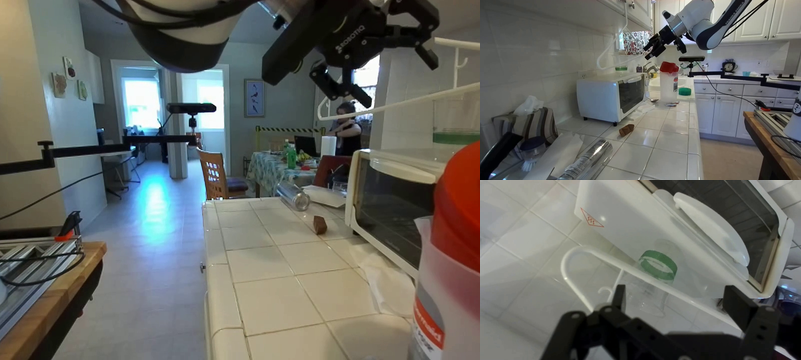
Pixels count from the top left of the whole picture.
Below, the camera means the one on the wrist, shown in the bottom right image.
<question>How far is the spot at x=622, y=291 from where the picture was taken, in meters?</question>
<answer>0.142 m</answer>
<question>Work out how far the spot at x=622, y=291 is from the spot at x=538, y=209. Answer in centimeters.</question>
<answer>44.7 cm</answer>
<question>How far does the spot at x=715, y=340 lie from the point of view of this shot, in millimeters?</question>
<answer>91 mm</answer>
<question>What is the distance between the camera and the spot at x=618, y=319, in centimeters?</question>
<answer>10.5 cm</answer>
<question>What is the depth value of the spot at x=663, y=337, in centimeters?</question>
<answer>8.4 cm</answer>
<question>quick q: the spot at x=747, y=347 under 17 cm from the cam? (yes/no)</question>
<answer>yes</answer>
